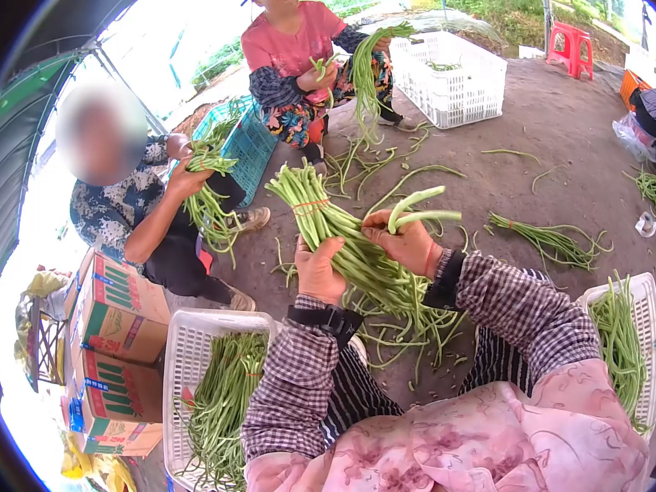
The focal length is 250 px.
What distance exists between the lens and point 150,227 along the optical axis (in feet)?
1.755

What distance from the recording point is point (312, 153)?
3.609 ft

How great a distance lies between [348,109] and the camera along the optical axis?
1299mm

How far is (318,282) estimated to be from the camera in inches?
12.73

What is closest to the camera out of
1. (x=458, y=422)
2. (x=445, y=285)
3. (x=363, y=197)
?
(x=458, y=422)

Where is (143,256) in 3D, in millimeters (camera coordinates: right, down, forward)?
(-513, 27, 559)

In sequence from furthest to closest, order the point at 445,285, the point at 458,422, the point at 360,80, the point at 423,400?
1. the point at 360,80
2. the point at 423,400
3. the point at 445,285
4. the point at 458,422

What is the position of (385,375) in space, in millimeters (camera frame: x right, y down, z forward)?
(165, 388, 669)

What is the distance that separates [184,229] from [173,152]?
1.069ft

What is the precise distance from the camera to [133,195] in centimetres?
64.5

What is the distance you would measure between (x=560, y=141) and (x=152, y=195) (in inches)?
68.95

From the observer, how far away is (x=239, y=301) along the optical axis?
90.0 centimetres

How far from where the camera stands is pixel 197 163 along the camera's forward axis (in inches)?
20.31

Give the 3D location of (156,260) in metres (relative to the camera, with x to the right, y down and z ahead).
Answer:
(-0.483, 0.040, 0.586)

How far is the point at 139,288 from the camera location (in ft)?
3.331

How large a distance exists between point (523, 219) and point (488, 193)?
0.543ft

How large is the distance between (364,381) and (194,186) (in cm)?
55.7

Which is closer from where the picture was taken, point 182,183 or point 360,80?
point 182,183

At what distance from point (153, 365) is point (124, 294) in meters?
0.389

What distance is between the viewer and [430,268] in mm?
309

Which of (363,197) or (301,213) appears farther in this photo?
(363,197)

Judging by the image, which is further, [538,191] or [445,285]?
[538,191]

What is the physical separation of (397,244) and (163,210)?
556 mm
